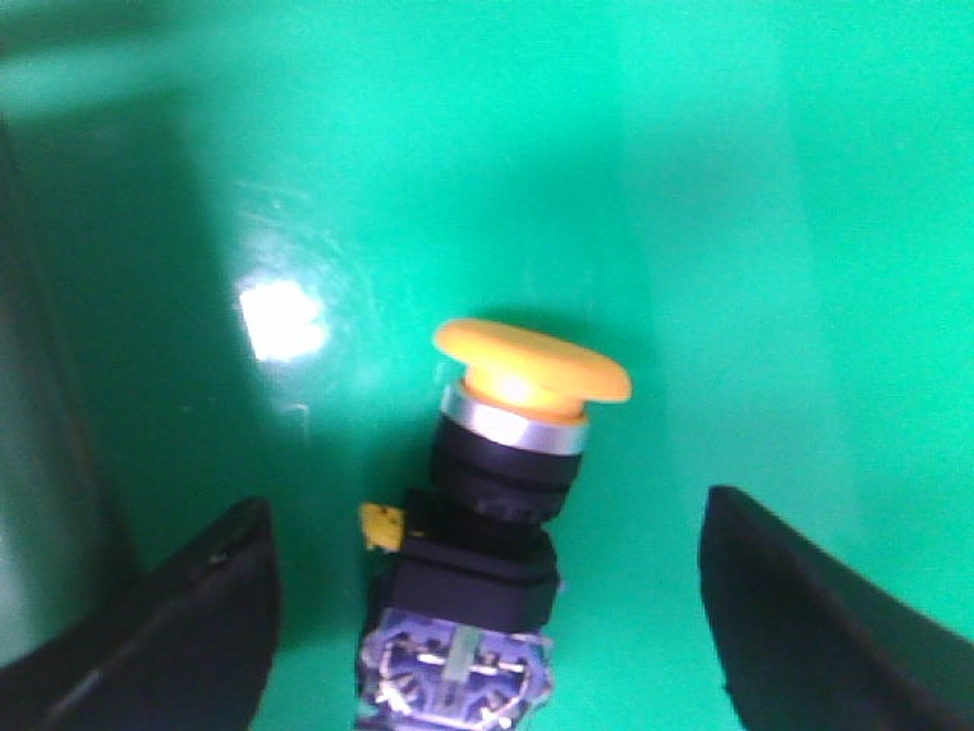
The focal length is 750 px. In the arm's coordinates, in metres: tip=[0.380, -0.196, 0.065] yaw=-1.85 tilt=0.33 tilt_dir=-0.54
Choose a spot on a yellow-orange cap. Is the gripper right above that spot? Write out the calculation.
Yellow-orange cap: at (542, 376)
Spot straight below the gripper: (500, 551)
Error right in the image ~ 0.008 m
Error up in the image ~ 0.028 m
Image right, in the arm's axes = (cos(yaw), sin(yaw)) = (cos(-1.85), sin(-1.85)) = (-0.276, -0.961)
Image up, in the arm's axes = (-sin(yaw), cos(yaw)) = (0.961, -0.276)
Move = error right * image right + error up * image up = 0.008 * (-0.276, -0.961) + 0.028 * (0.961, -0.276) = (0.025, -0.015) m
New position = tip + move = (0.380, -0.196) + (0.025, -0.015) = (0.405, -0.211) m
Length of the move = sqrt(0.025**2 + (-0.015)**2) = 0.029 m
Lined up (within 0.02 m)? 0.029 >= 0.02, so no
